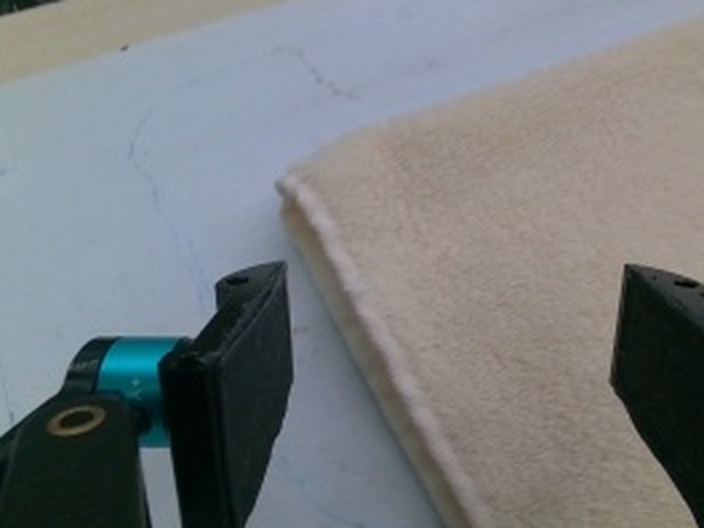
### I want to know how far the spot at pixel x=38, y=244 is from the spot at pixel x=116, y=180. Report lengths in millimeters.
30 millimeters or so.

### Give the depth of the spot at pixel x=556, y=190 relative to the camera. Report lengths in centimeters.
Roughly 18.0 centimeters from the viewpoint.

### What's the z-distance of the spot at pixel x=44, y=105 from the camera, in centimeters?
Roughly 21.4 centimeters from the viewpoint.

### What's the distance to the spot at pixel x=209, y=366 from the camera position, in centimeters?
Roughly 7.2 centimeters from the viewpoint.

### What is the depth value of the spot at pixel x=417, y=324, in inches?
Close to 6.1 inches.

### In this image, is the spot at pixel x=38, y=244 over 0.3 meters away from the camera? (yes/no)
No

